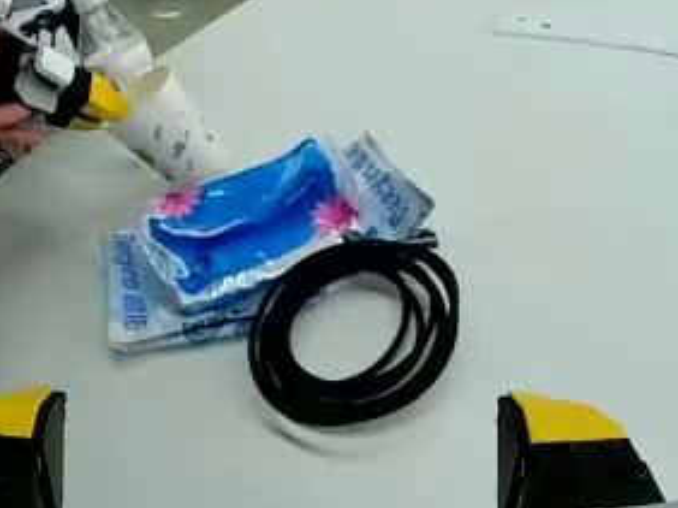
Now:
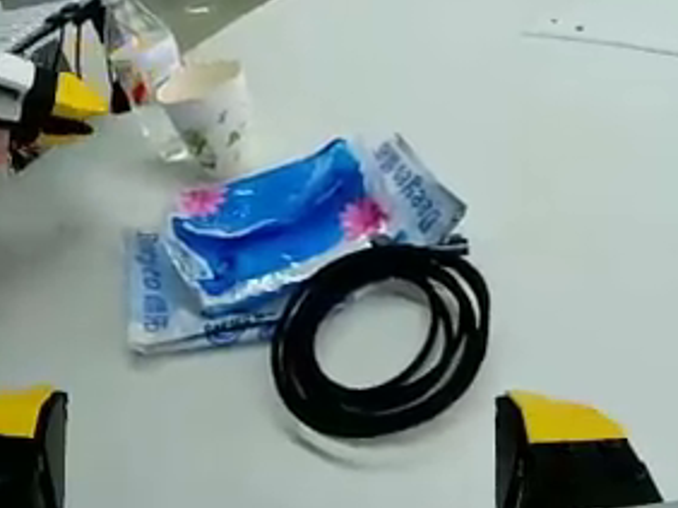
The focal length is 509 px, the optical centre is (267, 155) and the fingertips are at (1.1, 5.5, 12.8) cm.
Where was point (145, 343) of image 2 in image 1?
[125, 341]
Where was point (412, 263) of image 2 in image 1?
[383, 257]
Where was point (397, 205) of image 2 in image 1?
[367, 202]
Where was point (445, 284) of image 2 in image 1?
[416, 277]
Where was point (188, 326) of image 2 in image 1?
[167, 324]
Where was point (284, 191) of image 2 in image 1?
[257, 191]
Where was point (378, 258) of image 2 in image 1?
[350, 254]
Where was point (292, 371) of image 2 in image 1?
[269, 365]
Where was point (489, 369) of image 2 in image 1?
[459, 358]
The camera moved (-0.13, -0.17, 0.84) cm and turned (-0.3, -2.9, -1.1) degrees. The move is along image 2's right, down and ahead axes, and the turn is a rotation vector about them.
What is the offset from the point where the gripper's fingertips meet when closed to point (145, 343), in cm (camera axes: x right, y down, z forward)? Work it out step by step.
Match in image 1: (125, 341)
Lens distortion: too large to triangulate
Depth ≈ 27.6 cm
Right of the camera ≈ -7.1 cm
Down from the camera ≈ 10.9 cm
From the fingertips = (right, down, depth) − fingertips = (-7.1, 10.9, 27.6) − (1.1, 5.5, 12.8) = (-8.2, 5.4, 14.8) cm
Is that point where the fingertips would close? no
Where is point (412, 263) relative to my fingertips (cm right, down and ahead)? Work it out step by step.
Match in image 1: (383, 257)
Lens distortion: small
With the camera's turn undone = (383, 257) rotated by (0.3, 2.9, 1.1) degrees = (408, 258)
Shift in y = 258 − 263 = -5 px, too small to triangulate
Depth ≈ 26.2 cm
Right of the camera ≈ 7.8 cm
Down from the camera ≈ 5.8 cm
From the fingertips = (right, down, depth) − fingertips = (7.8, 5.8, 26.2) − (1.1, 5.5, 12.8) = (6.7, 0.3, 13.4) cm
Is that point where the fingertips would close? no
